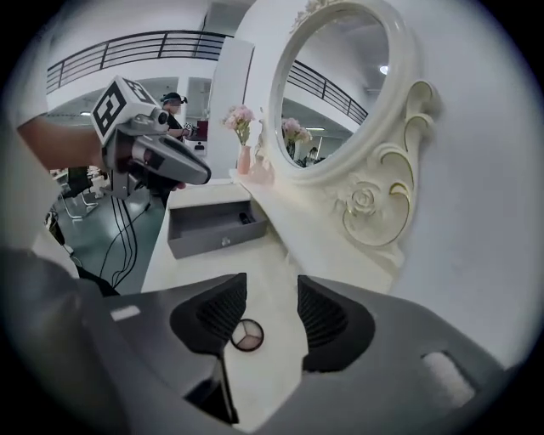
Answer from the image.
Operator: Judge whether the spot at pixel (314, 288) lies more than 200 mm away from the camera.
Robot: No
Operator: Who is nearer to the camera, the spot at pixel (361, 283) or the spot at pixel (280, 195)?
Robot: The spot at pixel (361, 283)
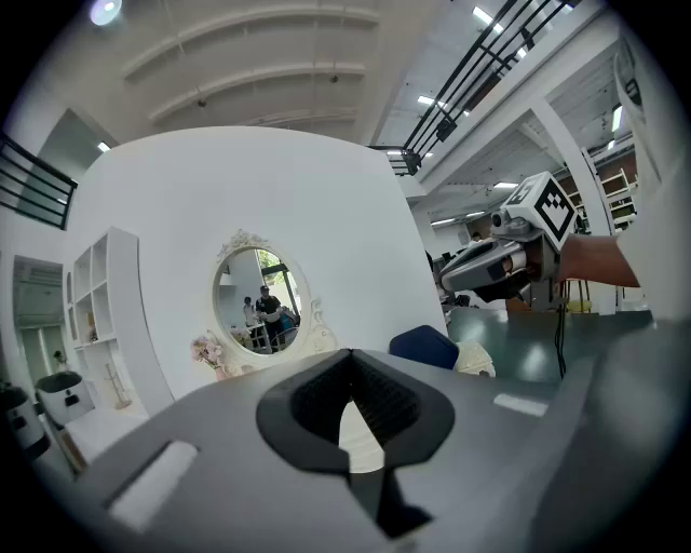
Operator: Judge whether the spot at pixel (430, 165) lies more than 2000 mm away from the camera.
Robot: Yes
Operator: Who is nearer to the camera, the spot at pixel (270, 312) or the spot at pixel (363, 156)?
Robot: The spot at pixel (270, 312)
